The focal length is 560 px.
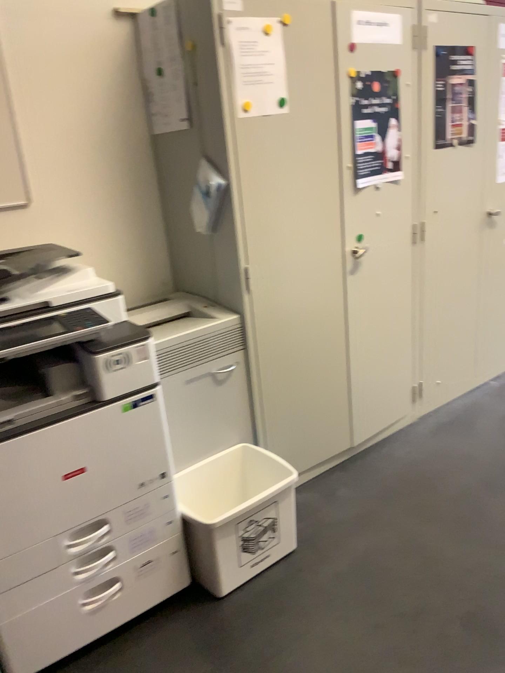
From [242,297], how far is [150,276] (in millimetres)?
487

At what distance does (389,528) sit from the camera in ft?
6.82

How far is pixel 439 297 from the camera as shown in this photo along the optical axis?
9.25 ft

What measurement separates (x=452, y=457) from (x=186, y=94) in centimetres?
188

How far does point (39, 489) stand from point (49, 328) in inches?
16.8

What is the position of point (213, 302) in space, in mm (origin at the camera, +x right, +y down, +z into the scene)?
(-150, -105, 2186)

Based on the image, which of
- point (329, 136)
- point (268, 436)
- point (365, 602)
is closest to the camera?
point (365, 602)

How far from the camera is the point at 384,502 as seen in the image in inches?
87.8

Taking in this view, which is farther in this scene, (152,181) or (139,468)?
(152,181)

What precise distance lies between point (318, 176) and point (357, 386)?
95 cm

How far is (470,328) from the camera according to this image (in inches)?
116

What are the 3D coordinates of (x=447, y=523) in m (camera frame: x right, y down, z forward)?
(0.73, 0.72, 2.08)

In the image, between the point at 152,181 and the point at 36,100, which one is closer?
the point at 36,100

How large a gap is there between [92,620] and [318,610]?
2.27 feet

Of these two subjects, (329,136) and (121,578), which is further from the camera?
(329,136)

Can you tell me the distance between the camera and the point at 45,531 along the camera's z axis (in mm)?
1515

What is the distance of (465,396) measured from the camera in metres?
3.08

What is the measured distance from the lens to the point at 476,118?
263 centimetres

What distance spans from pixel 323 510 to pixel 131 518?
867mm

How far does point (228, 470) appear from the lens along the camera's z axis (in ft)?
6.94

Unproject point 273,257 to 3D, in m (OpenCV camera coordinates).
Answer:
(0.08, -0.27, 2.07)

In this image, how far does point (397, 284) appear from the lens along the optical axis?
8.36 feet

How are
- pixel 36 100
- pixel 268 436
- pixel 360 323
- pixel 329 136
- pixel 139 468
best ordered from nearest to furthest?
1. pixel 139 468
2. pixel 36 100
3. pixel 329 136
4. pixel 268 436
5. pixel 360 323
